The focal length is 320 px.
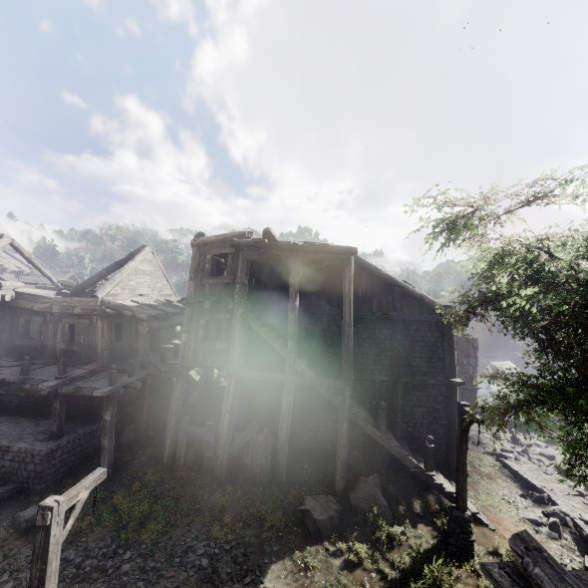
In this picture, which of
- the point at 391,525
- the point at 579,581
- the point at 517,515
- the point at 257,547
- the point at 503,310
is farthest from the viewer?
the point at 517,515

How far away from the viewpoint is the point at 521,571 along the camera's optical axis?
4.32m

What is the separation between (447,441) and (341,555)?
7.41 m

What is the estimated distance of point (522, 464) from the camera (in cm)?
1766

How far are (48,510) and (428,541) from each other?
11439mm

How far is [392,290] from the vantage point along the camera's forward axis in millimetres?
15410

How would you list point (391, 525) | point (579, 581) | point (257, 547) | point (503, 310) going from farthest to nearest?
point (391, 525), point (257, 547), point (503, 310), point (579, 581)

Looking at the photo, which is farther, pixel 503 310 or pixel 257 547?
pixel 257 547

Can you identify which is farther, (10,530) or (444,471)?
(444,471)

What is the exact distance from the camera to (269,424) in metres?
15.1

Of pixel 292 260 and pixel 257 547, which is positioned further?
pixel 292 260

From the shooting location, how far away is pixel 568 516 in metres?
13.1

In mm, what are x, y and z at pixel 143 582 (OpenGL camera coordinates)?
(-4133, -7910, -8764)

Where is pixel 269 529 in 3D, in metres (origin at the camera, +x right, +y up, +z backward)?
(-0.81, -7.86, -10.68)

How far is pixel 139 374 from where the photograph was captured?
13953 mm

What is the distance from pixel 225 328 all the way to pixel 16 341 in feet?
34.2

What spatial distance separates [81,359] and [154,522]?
27.4 ft

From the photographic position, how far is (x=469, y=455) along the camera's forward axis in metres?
17.5

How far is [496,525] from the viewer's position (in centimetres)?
1253

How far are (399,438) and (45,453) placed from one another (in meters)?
14.1

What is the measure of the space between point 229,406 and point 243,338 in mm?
2766

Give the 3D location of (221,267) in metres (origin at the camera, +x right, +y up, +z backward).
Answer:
(-3.90, 1.41, -17.19)

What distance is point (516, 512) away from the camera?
13.5m
